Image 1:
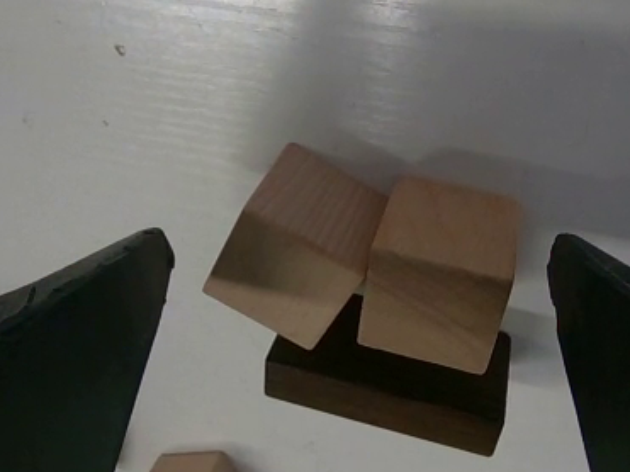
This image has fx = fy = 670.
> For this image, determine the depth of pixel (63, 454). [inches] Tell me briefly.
Depth: 4.4 in.
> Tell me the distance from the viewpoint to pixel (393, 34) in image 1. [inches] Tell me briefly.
Close to 5.5 in.
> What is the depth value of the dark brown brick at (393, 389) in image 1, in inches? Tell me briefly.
Maybe 6.5 in.
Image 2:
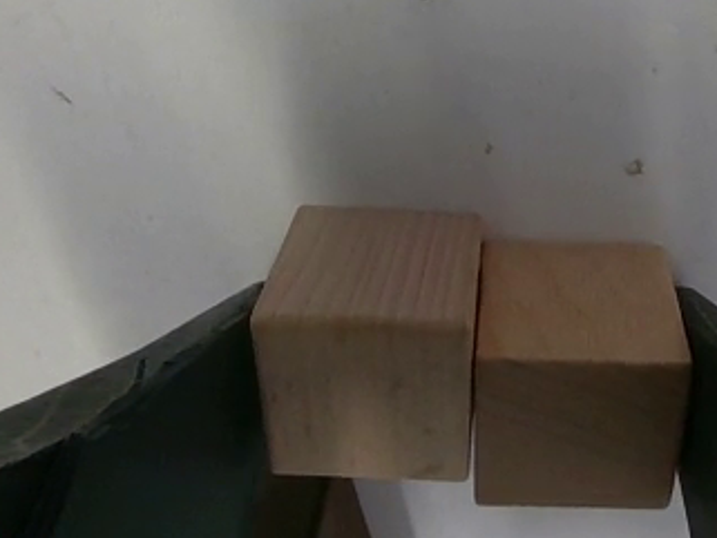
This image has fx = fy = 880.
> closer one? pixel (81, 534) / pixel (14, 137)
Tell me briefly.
Pixel (81, 534).
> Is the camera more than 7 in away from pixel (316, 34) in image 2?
No.
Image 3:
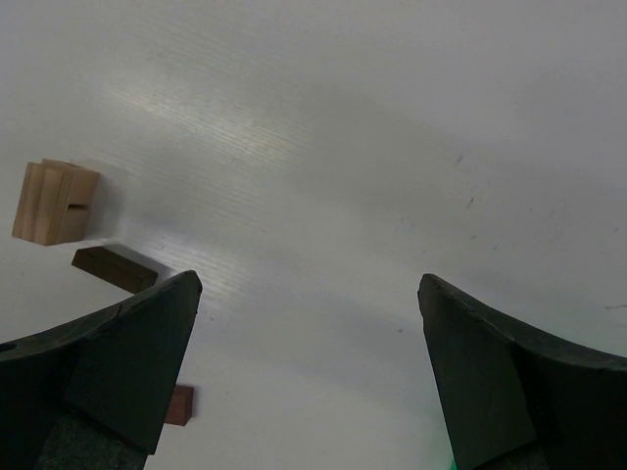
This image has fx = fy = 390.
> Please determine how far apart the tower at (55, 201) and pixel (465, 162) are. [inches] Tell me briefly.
Roughly 12.8 in.
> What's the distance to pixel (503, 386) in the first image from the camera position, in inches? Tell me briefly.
6.6 in from the camera.
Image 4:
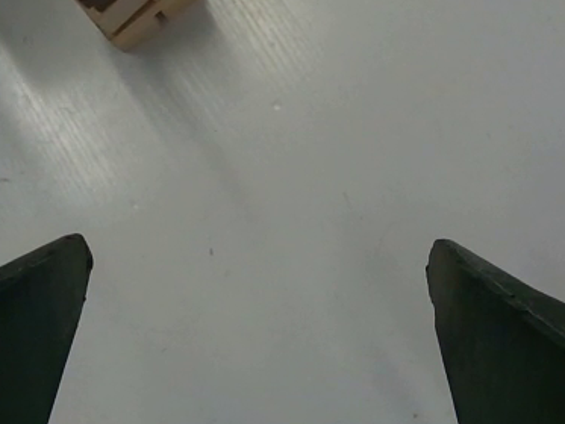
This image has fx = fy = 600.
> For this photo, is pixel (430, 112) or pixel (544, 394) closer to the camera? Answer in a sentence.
Pixel (544, 394) is closer.
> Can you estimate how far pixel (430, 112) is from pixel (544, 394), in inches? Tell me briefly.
Roughly 11.8 in in a straight line.
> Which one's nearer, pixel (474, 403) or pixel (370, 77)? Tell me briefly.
Pixel (474, 403).
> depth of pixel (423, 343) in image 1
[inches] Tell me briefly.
Somewhere near 5.9 in.
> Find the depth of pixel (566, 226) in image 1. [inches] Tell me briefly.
Maybe 6.1 in.
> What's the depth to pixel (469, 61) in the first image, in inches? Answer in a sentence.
The depth is 5.4 in.
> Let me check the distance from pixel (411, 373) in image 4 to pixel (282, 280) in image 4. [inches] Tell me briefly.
Somewhere around 3.9 in.
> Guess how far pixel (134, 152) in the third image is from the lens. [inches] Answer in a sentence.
That's 13.0 in.
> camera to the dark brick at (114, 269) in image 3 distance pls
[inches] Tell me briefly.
Maybe 12.1 in.
